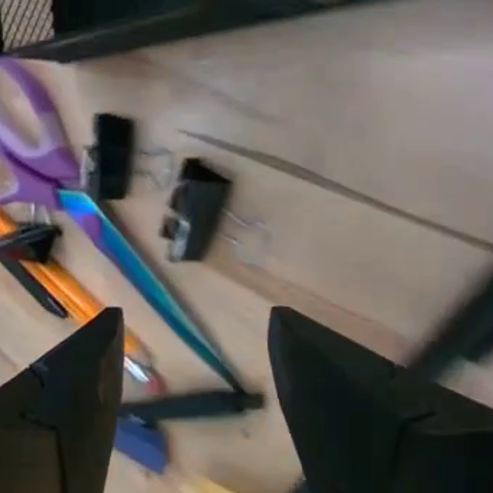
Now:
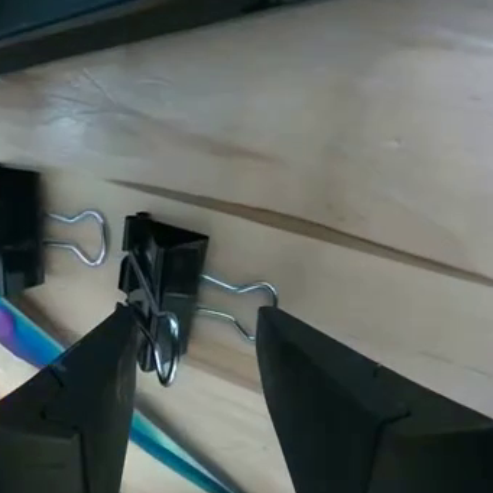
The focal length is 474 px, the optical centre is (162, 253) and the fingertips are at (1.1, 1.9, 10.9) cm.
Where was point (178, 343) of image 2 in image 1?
[199, 253]
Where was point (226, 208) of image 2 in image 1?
[249, 155]
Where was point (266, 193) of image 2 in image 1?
[276, 145]
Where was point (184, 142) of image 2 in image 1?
[229, 106]
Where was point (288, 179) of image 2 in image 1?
[290, 138]
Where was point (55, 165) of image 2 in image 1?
[145, 117]
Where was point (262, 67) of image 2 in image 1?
[281, 58]
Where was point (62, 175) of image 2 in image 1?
[149, 124]
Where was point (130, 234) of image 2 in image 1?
[184, 171]
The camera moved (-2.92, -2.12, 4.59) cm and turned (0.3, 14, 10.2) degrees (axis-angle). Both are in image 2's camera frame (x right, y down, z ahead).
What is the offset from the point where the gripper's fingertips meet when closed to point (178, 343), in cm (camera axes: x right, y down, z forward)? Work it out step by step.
Same point in image 1: (199, 253)
Lens distortion: small
Without the rotation = (199, 253) rotated by (-0.3, -14, -10.2) degrees = (83, 259)
Shift in x = 83 - 178 = -95 px
Pixels from centre = 83 - 162 = -79 px
Depth = (focal length · move right - pixels from centre · move ahead) / shift = (474 · (-2.92) - (-79) · 4.59) / (-95) = (-1384.08 - (-362.61)) / (-95) = -1021.47 / (-95) = 10.8 cm
Right of the camera = (x - centre x) · depth / focal length = (178 - 162) · 10.8 / 474 = 0.4 cm
Down from the camera = (y - centre y) · depth / focal length = (343 - 253) · 10.8 / 474 = 2.1 cm
Offset = (right, down, depth) - fingertips = (0.4, 2.1, 10.8) - (1.1, 1.9, 10.9) = (-0.7, 0.2, -0.1) cm
Between the fingers? yes
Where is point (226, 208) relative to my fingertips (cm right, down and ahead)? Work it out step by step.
Same point in image 1: (249, 155)
Lens distortion: small
Without the rotation = (249, 155) rotated by (-0.3, -14, -10.2) degrees = (114, 155)
Shift in x = 114 - 226 = -112 px
Pixels from centre = 114 - 162 = -48 px
Depth = (focal length · move right - pixels from centre · move ahead) / shift = (474 · (-2.92) - (-48) · 4.59) / (-112) = (-1384.08 - (-220.32)) / (-112) = -1163.76 / (-112) = 10.4 cm
Right of the camera = (x - centre x) · depth / focal length = (226 - 162) · 10.4 / 474 = 1.4 cm
Down from the camera = (y - centre y) · depth / focal length = (208 - 253) · 10.4 / 474 = -1.0 cm
Offset = (right, down, depth) - fingertips = (1.4, -1.0, 10.4) - (1.1, 1.9, 10.9) = (0.3, -2.9, -0.5) cm
Between the fingers? no
